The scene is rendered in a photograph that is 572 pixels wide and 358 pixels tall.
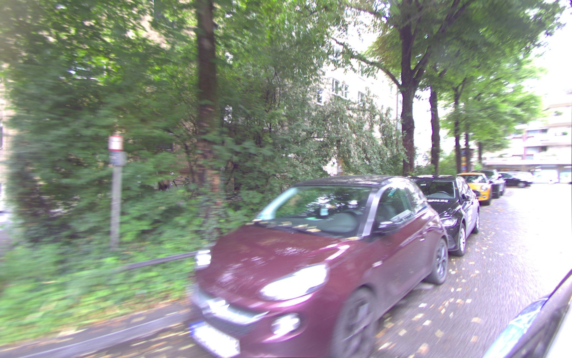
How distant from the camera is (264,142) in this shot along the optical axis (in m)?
7.69

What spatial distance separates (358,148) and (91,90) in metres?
6.59

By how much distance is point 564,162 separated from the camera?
43435 millimetres

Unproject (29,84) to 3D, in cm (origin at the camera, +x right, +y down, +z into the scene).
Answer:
(-417, -144, 488)

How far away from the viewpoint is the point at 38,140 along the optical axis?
14.4ft

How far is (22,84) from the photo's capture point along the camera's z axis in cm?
482

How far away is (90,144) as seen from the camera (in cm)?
458

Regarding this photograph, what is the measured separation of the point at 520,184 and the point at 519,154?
23.5 meters

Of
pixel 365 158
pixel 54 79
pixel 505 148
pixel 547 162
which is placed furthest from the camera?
pixel 505 148

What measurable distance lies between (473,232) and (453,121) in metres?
25.1

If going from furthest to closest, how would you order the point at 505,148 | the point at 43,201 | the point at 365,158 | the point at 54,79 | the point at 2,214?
the point at 505,148
the point at 365,158
the point at 43,201
the point at 54,79
the point at 2,214

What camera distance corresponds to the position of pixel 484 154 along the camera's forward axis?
40481 millimetres

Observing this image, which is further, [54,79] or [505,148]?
[505,148]

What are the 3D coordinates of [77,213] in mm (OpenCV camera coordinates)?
(-3725, 655, 5391)

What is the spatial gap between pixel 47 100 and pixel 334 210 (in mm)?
4776

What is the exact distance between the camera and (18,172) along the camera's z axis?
435 centimetres

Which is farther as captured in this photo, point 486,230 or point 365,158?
point 365,158

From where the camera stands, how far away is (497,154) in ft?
158

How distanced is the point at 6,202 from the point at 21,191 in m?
0.21

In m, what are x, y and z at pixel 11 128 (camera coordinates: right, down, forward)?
(-3.84, -0.65, 4.19)

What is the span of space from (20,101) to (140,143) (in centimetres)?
181

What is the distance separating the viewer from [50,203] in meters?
5.54

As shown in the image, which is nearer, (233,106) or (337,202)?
(337,202)
